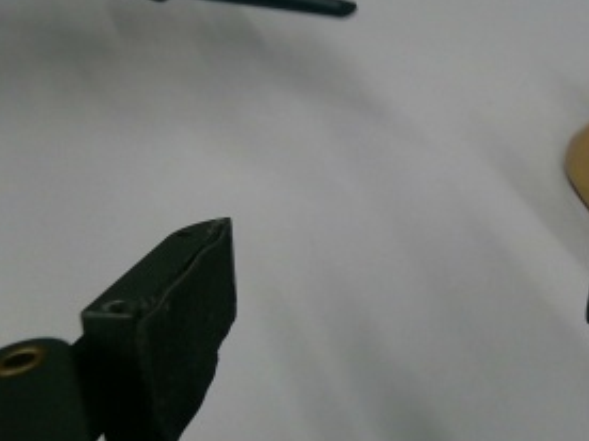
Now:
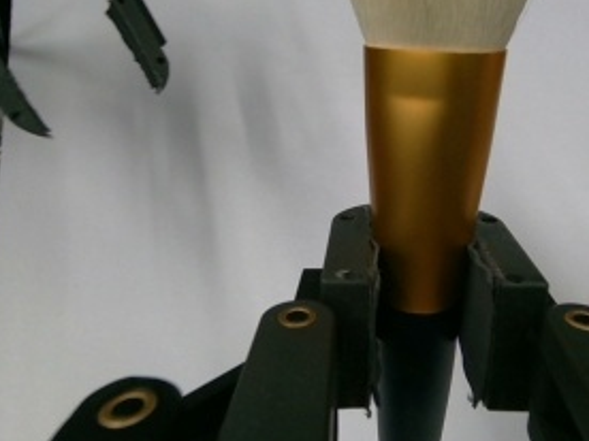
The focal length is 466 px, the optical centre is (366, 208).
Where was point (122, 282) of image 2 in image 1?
[96, 215]
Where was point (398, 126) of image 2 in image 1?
moved
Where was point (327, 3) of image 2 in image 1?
out of view
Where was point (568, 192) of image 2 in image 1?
[514, 87]
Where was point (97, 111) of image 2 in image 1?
[22, 59]
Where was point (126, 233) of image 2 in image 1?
[89, 170]
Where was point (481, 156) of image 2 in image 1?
moved
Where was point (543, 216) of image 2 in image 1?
[496, 108]
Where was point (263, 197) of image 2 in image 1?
[230, 120]
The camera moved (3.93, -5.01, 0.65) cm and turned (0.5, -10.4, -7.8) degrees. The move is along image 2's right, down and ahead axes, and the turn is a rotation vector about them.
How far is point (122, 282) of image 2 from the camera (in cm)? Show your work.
In image 1: (96, 215)
Lens distortion: small
Corrected for the turn = (96, 215) rotated by (-0.5, 10.4, 7.8) degrees = (200, 190)
Parallax in y = 190 - 282 = -92 px
Pixels from centre = 190 - 208 = -18 px
Depth = (focal length * move down - pixels from centre * move ahead) / parallax = (466 * (-5.01) - (-18) * 0.65) / (-92) = (-2334.66 - (-11.7)) / (-92) = -2322.96 / (-92) = 25.2 cm
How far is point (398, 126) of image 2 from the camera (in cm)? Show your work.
In image 1: it moved, so can't triangulate
Depth by eye ≈ 7.2 cm
